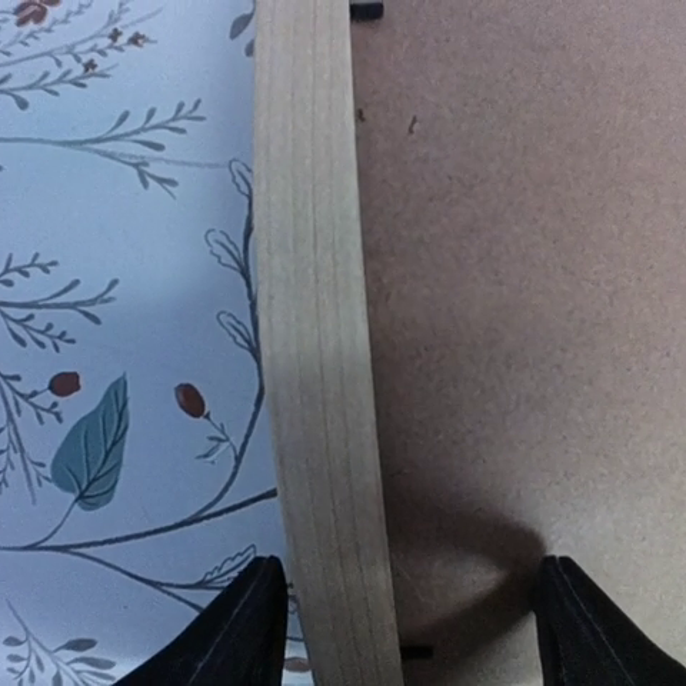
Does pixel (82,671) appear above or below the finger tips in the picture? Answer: below
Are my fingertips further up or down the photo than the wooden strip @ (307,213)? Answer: down
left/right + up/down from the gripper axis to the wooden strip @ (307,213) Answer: 1.7 cm left, 7.2 cm up
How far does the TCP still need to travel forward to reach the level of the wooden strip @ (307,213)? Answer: 1.6 cm
